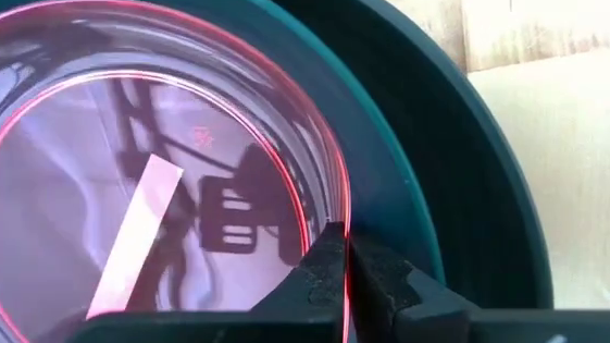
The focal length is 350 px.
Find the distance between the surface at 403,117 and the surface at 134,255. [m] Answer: That's roughly 0.106 m.
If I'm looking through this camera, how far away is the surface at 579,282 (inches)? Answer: Estimated at 3.6 in.
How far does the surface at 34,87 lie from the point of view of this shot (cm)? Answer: 12.4 cm from the camera.
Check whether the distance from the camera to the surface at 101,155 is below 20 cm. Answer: Yep.
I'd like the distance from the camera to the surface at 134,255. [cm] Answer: The depth is 13.1 cm.
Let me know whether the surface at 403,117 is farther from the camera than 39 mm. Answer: Yep.
